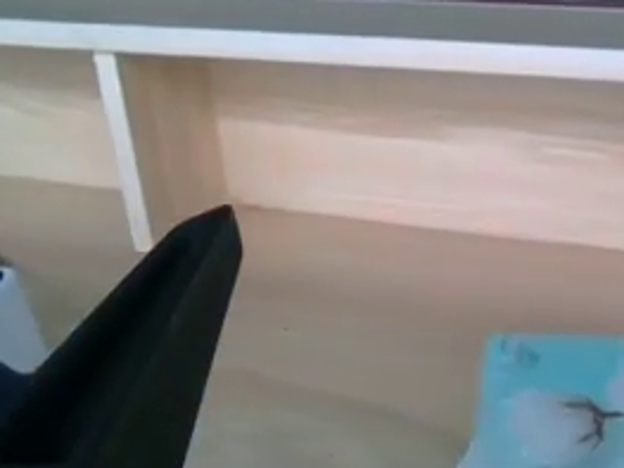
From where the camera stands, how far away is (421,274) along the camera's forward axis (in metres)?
0.54

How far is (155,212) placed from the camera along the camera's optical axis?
0.61 metres

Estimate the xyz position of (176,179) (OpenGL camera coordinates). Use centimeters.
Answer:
(-9.7, 4.1, -62.5)

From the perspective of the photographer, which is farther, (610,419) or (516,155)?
(516,155)

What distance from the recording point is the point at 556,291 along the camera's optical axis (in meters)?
0.49

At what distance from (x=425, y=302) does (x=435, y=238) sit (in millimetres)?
91

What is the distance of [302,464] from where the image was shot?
39.1 centimetres

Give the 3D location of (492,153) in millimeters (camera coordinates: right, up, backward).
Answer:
(131, 59, -549)

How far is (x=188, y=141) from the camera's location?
24.82 inches

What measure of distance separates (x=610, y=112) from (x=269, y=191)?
0.949ft

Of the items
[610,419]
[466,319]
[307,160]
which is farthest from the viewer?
[307,160]

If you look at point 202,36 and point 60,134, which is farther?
point 60,134

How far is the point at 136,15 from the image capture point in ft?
1.87

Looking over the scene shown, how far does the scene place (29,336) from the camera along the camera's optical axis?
488 millimetres

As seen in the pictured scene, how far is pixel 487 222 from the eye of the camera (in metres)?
0.58

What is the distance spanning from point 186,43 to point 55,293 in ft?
0.65

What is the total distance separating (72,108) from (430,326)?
0.41 meters

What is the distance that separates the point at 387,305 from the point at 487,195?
0.13 meters

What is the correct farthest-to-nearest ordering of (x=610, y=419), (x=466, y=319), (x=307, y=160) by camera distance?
(x=307, y=160) → (x=466, y=319) → (x=610, y=419)

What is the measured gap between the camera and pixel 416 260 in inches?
21.90

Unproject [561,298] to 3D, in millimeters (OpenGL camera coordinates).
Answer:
(164, -42, -488)

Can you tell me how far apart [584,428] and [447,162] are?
1.045 ft
